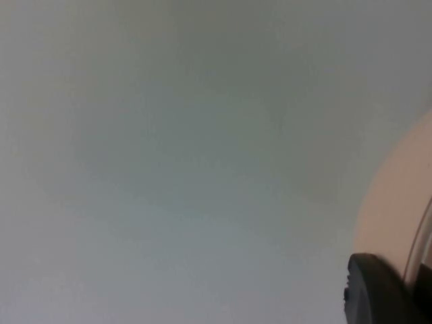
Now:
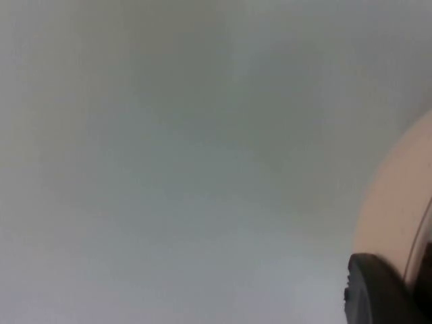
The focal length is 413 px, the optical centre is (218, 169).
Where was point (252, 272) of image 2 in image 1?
[282, 235]
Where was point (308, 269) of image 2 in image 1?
[340, 237]
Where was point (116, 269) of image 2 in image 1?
[147, 221]
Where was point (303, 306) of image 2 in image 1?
[331, 273]
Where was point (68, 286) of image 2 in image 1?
[100, 234]
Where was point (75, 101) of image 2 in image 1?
[118, 51]
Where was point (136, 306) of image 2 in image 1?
[164, 258]
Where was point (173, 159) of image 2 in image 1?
[211, 116]
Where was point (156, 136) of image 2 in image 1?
[195, 91]
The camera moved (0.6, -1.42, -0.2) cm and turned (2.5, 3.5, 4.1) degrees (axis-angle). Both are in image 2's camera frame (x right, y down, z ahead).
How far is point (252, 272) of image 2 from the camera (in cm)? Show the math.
Same point in image 1: (282, 235)
Lens distortion: small
Corrected for the turn = (282, 235) rotated by (-2.5, -3.5, -4.1) degrees = (262, 249)
Parallax in y = 249 - 272 = -23 px
Pixels from centre = 249 - 169 = 80 px
Depth = (focal length * move down - pixels from centre * move ahead) / parallax = (413 * (-1.42) - 80 * (-0.2)) / (-23) = (-586.46 - (-16)) / (-23) = -570.46 / (-23) = 24.8 cm
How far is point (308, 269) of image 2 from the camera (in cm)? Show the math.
Same point in image 1: (340, 237)
Lens distortion: small
Corrected for the turn = (340, 237) rotated by (-2.5, -3.5, -4.1) degrees = (319, 246)
Parallax in y = 246 - 269 = -23 px
Pixels from centre = 246 - 169 = 77 px
Depth = (focal length * move down - pixels from centre * move ahead) / parallax = (413 * (-1.42) - 77 * (-0.2)) / (-23) = (-586.46 - (-15.4)) / (-23) = -571.06 / (-23) = 24.8 cm
